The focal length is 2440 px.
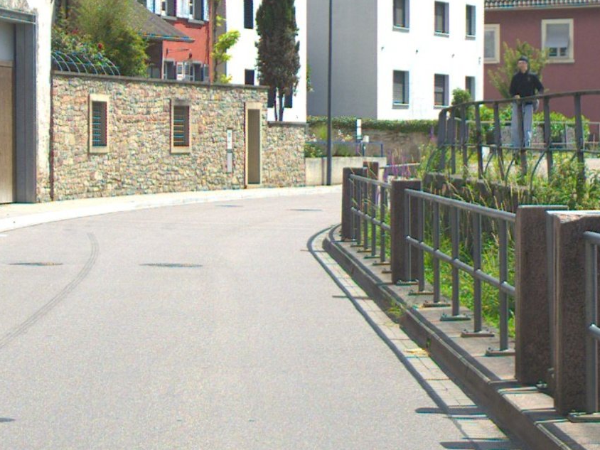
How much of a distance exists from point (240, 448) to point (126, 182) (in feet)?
151

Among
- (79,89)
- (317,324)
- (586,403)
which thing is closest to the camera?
(586,403)

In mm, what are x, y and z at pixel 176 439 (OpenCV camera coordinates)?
(-692, 1193, 13627)

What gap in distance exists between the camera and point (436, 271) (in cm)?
2601

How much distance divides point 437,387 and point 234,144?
4957cm

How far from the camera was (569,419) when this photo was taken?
13.6 metres

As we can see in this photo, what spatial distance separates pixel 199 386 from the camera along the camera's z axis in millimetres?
16344

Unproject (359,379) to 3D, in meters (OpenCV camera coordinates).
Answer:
(0.42, 1.08, 17.15)

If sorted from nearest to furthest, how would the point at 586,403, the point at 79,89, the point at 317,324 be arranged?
the point at 586,403 < the point at 317,324 < the point at 79,89

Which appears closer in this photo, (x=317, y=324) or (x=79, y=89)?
(x=317, y=324)

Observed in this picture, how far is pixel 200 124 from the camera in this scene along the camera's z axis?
64516 mm

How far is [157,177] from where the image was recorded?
6107 cm

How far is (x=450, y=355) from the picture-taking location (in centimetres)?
1908

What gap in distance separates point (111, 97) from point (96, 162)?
1875 mm

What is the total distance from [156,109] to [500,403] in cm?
4580

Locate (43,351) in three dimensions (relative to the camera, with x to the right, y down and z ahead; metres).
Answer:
(-1.98, 0.97, 18.71)

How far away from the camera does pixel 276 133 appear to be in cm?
6937

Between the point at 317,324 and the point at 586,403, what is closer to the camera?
the point at 586,403

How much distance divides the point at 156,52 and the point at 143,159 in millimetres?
3040

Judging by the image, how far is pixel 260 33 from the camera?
72721 mm

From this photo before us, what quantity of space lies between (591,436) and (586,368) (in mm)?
692

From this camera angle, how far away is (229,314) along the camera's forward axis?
75.8 feet
